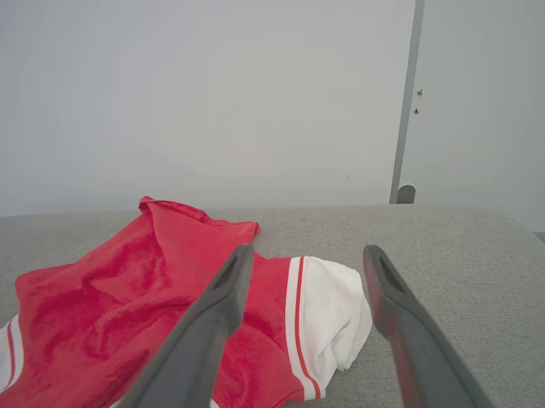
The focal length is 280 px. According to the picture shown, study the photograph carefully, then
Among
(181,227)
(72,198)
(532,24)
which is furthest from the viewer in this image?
(72,198)

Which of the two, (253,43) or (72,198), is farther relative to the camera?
(72,198)

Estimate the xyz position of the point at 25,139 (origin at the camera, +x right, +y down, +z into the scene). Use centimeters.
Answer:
(-53.8, -14.1, 65.6)

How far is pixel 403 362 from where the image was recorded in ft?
0.22

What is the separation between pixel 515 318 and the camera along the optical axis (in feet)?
0.82

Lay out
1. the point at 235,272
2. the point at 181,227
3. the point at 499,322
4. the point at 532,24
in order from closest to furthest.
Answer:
1. the point at 235,272
2. the point at 499,322
3. the point at 181,227
4. the point at 532,24

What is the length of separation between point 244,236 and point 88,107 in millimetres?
465

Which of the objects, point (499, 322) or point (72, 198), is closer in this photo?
point (499, 322)

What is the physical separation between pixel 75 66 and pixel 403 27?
59.3 cm

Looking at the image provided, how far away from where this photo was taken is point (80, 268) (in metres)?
0.30

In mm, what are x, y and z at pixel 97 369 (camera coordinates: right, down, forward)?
(-132, 126, 223)

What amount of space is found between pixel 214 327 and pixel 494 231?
43.3cm

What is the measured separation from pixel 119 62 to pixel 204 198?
0.32 metres

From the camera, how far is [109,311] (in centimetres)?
28.2

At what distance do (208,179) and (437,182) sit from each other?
1.854 ft

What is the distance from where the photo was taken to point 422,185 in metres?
0.68

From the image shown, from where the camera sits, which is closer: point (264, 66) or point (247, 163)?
point (264, 66)

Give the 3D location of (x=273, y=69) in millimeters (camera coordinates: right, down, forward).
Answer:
(2, -246, 516)

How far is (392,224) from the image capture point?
1.287 ft

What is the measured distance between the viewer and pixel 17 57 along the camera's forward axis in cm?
54.7

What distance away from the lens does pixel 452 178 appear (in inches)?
26.02

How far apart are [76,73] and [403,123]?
65.1 centimetres

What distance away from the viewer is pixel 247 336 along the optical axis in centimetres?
23.8
